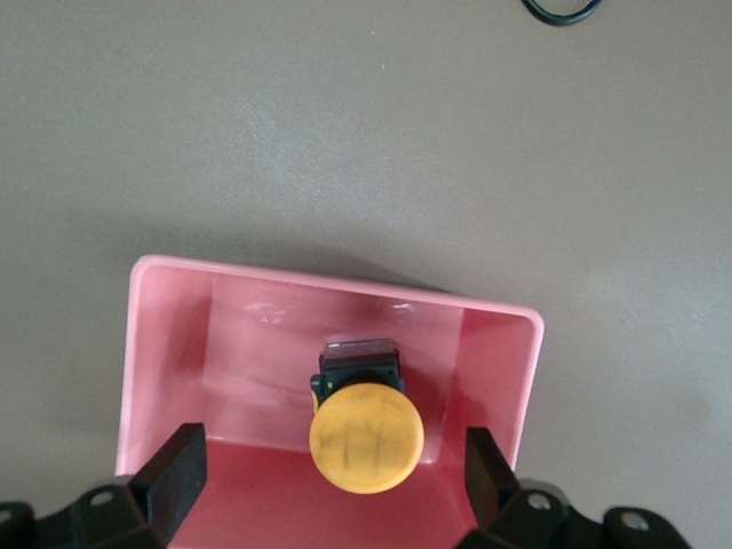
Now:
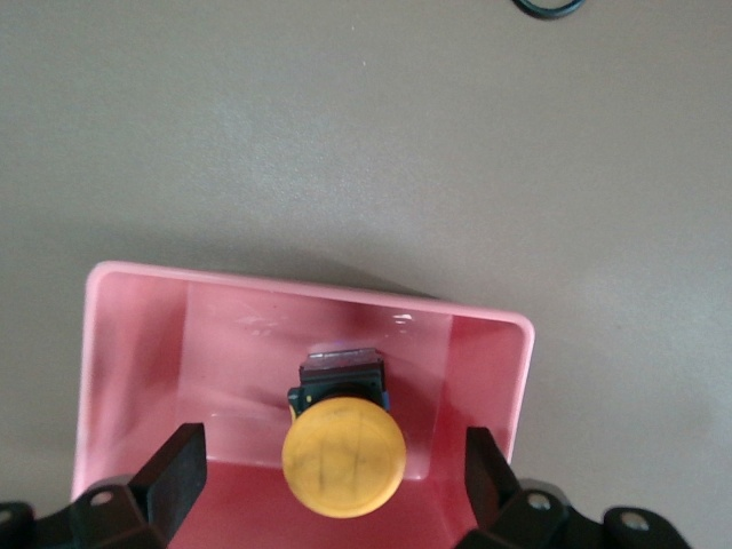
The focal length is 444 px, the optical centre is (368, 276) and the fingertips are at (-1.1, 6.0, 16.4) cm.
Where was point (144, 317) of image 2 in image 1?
[177, 307]
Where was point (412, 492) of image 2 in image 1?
[424, 474]
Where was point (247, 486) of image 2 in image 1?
[271, 467]
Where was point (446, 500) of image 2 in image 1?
[455, 483]
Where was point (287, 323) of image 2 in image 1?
[307, 313]
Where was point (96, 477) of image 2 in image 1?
[136, 457]
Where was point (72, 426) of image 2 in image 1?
[109, 409]
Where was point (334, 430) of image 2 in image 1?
[358, 413]
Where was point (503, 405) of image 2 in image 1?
[512, 394]
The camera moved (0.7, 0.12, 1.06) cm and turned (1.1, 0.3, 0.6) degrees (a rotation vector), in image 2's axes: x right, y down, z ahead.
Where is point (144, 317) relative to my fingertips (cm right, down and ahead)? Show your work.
Same point in image 1: (177, 307)
Lens distortion: small
Without the rotation = (177, 307) rotated by (-1.1, -0.3, -0.6) degrees = (174, 318)
Shift in x = 174 - 144 = 30 px
Pixels from centre = 174 - 368 = -194 px
Depth = (focal length · move right - pixels from centre · move ahead) / shift = (444 · 0.7 - (-194) · 1.06) / 30 = (310.8 - (-205.64)) / 30 = 516.44 / 30 = 17.2 cm
Right of the camera = (x - centre x) · depth / focal length = (144 - 368) · 17.2 / 444 = -8.7 cm
Down from the camera = (y - centre y) · depth / focal length = (317 - 276) · 17.2 / 444 = 1.6 cm
From the fingertips = (right, down, depth) - fingertips = (-8.7, 1.6, 17.2) - (-1.1, 6.0, 16.4) = (-7.6, -4.4, 0.8) cm
Between the fingers? no
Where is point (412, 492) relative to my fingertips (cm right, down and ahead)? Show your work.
Same point in image 1: (424, 474)
Lens distortion: small
Without the rotation = (424, 474) rotated by (-1.1, -0.3, -0.6) degrees = (424, 484)
Shift in x = 424 - 412 = 12 px
Pixels from centre = 424 - 368 = 56 px
Depth = (focal length · move right - pixels from centre · move ahead) / shift = (444 · 0.7 - 56 · 1.06) / 12 = (310.8 - 59.36) / 12 = 251.44 / 12 = 21.0 cm
Right of the camera = (x - centre x) · depth / focal length = (412 - 368) · 21.0 / 444 = 2.1 cm
Down from the camera = (y - centre y) · depth / focal length = (492 - 276) · 21.0 / 444 = 10.2 cm
From the fingertips = (right, down, depth) - fingertips = (2.1, 10.2, 21.0) - (-1.1, 6.0, 16.4) = (3.2, 4.2, 4.6) cm
Between the fingers? no
